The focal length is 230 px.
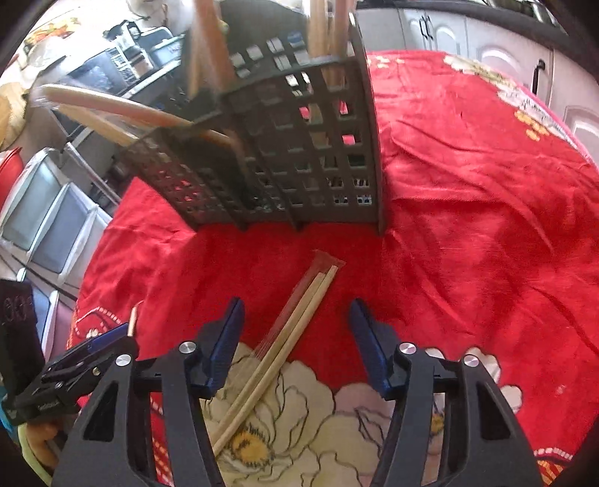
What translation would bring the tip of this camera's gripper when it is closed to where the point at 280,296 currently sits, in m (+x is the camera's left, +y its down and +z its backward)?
(0.012, -0.007, -0.006)

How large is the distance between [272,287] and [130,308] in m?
0.159

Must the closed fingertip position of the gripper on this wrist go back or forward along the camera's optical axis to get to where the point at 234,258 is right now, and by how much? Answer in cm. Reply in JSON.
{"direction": "forward", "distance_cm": 3.5}

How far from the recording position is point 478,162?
0.120 m

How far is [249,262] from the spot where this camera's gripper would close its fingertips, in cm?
5.1

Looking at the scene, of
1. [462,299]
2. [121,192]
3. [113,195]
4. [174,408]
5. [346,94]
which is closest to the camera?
[174,408]

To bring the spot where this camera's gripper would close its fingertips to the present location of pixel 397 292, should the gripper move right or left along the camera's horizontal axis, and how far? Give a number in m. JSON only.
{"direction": "right", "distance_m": 0.052}

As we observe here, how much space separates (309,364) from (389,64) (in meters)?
0.422

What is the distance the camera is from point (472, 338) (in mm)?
84

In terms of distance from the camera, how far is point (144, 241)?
215 mm

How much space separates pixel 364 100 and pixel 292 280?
10.5 cm

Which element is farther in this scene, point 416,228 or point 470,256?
point 416,228

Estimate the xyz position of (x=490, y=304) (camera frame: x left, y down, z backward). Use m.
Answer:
(-0.103, 0.031, -0.087)

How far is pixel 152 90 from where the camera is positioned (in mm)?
1067

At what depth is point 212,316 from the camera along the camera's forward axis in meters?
0.143

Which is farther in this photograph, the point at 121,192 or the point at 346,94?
the point at 121,192

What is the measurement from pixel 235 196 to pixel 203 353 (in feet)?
0.350

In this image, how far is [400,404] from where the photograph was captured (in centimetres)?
5.4

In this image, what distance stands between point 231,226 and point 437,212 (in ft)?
0.506

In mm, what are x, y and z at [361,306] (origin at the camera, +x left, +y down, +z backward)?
(-31, 29, -106)

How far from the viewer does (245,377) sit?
0.114 meters

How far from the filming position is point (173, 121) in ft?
0.320

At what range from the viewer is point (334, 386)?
0.100m

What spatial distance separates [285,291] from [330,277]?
28mm

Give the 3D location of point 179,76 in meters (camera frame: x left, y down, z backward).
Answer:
(0.902, -1.290, -1.214)

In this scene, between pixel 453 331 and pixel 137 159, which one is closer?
pixel 453 331

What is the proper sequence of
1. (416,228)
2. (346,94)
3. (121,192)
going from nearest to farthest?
(346,94) < (416,228) < (121,192)
